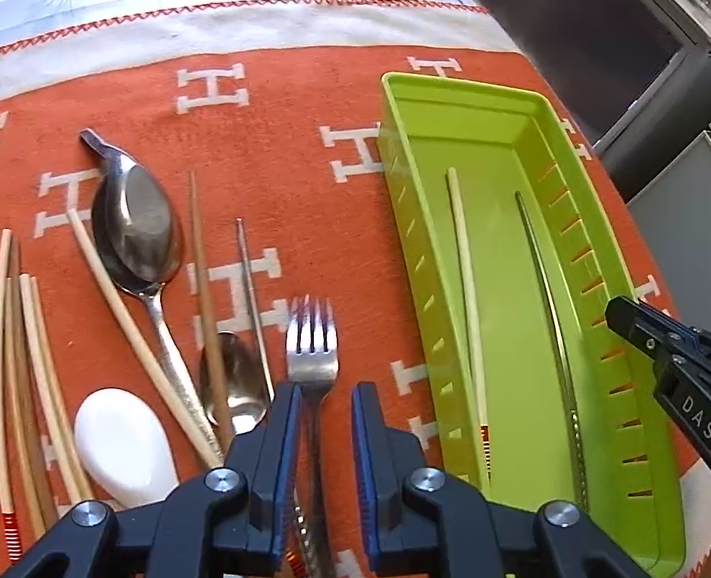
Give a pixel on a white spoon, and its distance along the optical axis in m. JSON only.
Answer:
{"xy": [121, 445], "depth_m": 0.153}

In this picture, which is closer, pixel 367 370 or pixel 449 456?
pixel 449 456

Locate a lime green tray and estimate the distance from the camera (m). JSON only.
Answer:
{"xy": [648, 434], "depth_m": 0.185}

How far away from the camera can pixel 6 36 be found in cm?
24.9

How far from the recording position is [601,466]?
205 mm

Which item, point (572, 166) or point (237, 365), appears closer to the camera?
point (237, 365)

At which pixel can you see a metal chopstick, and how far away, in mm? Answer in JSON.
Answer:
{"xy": [551, 312], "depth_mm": 238}

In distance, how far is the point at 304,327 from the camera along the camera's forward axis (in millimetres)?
194

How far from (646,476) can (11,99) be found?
0.463m

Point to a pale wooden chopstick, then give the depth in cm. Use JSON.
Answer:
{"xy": [467, 282], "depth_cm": 23.2}

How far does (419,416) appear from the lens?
0.202 m

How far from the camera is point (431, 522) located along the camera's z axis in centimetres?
7.2

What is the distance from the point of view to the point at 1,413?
15.2 cm

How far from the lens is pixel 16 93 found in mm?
224

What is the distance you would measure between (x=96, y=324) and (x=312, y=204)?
0.129 meters

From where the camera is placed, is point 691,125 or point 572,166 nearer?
point 572,166

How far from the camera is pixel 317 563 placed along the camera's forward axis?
0.153 m

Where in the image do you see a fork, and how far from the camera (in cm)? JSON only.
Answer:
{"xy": [312, 341], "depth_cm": 18.9}

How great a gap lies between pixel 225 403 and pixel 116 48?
27.0 centimetres

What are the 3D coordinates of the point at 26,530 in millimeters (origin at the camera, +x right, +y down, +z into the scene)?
(-146, 113, 137)

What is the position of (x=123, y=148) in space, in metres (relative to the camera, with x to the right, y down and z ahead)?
(-0.135, -0.082, 0.225)

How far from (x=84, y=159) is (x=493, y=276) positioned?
0.247 m
